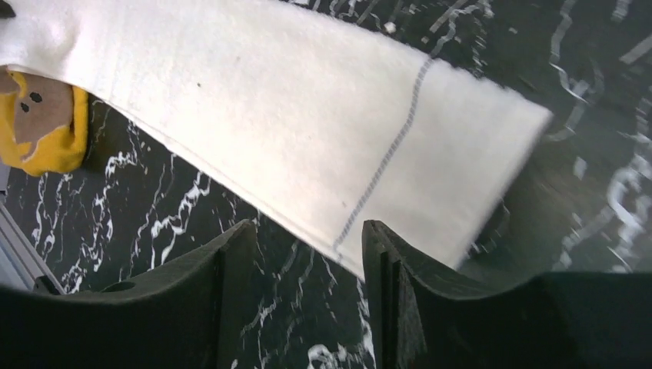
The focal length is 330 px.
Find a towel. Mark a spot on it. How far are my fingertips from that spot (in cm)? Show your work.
Where the fingertips would meet: pixel (307, 226), depth ~ 14.9 cm
Towel: pixel (44, 105), depth ~ 39.0 cm
Forward = object depth - fingertip depth = 39.0 - 14.9 = 24.1 cm
Right of the fingertips ~ -32.6 cm
Down from the fingertips ~ -11.4 cm
Straight-line distance = sqrt(forward**2 + right**2 + down**2) = sqrt(24.1**2 + (-32.6)**2 + (-11.4)**2) = 42.1 cm
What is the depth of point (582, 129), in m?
0.176
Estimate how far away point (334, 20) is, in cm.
24.3
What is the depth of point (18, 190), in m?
0.512
